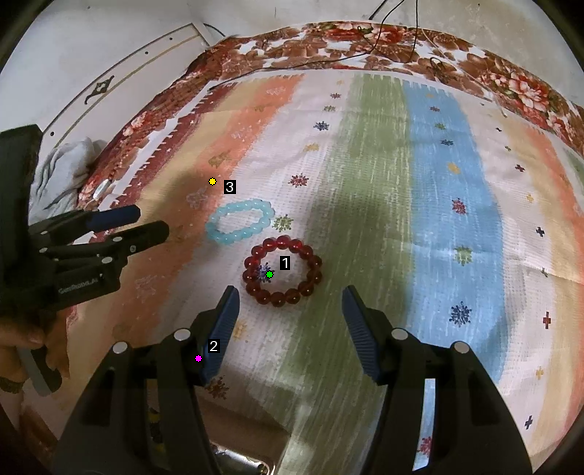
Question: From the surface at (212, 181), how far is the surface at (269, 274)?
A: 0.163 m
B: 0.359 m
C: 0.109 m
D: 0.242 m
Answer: A

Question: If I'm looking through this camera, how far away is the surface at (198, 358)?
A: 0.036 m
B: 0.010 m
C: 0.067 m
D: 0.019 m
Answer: C

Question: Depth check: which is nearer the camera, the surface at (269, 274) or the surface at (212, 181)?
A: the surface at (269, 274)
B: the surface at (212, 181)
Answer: A

